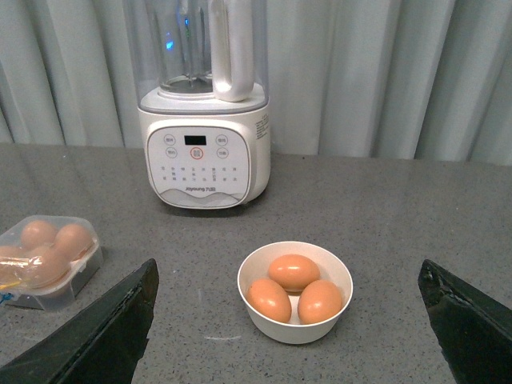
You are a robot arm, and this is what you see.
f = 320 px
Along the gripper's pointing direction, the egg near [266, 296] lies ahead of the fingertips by 15 cm.
